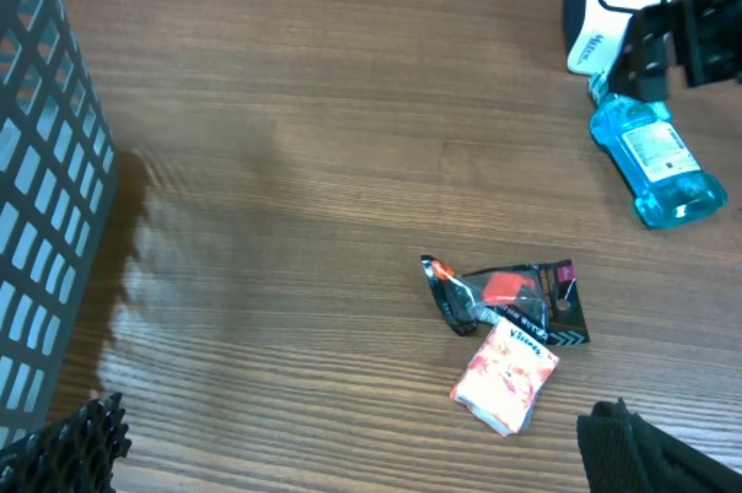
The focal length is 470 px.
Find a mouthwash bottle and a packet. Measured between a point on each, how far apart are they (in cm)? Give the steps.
Mouthwash bottle: pixel (680, 195), depth ≈ 41.1 cm
Packet: pixel (526, 295), depth ≈ 38.3 cm
Offset across the image ≈ 17.1 cm
Depth offset = 41.1 - 38.3 = 2.8 cm
Straight-line distance = sqrt(offset across the image^2 + depth offset^2) = sqrt(17.1^2 + 2.8^2) = 17.3 cm
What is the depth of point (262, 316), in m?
0.38
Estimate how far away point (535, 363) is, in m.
0.35
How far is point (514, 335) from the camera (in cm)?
36.1
